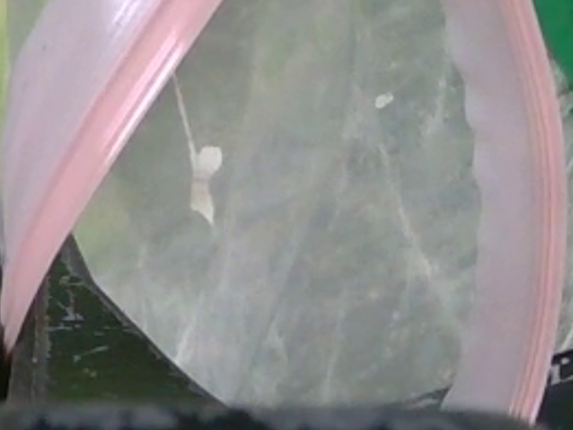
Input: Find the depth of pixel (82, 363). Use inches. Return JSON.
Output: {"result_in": 3.3}
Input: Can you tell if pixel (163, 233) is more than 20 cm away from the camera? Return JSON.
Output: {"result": true}
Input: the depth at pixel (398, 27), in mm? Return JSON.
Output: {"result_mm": 417}
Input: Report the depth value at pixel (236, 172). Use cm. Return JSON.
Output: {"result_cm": 41.0}
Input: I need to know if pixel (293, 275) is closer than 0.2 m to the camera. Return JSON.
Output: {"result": false}
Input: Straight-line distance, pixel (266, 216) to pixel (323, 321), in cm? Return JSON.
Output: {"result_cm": 5.4}
